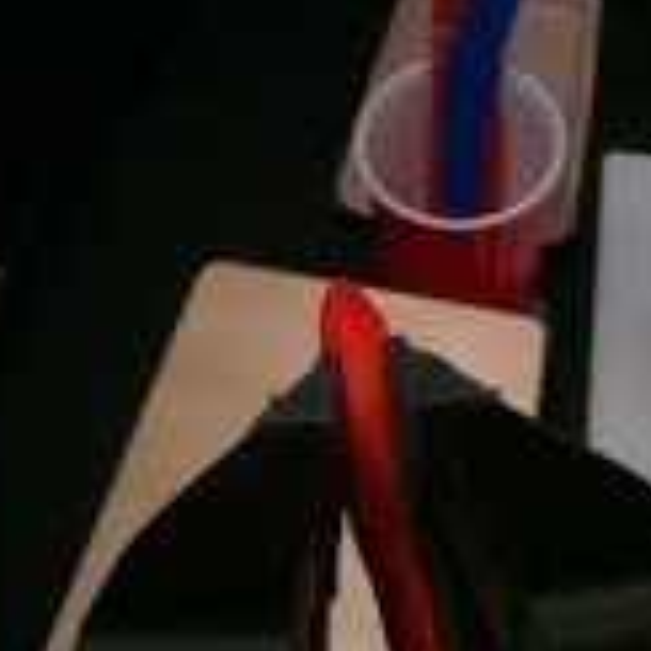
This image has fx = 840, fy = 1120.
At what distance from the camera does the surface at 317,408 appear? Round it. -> 5 inches.
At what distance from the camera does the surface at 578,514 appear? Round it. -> 3 inches.
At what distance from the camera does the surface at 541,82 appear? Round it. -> 21 inches.
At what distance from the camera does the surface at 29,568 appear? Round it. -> 16 inches.
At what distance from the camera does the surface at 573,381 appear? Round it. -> 16 inches.
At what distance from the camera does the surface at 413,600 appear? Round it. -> 5 inches.
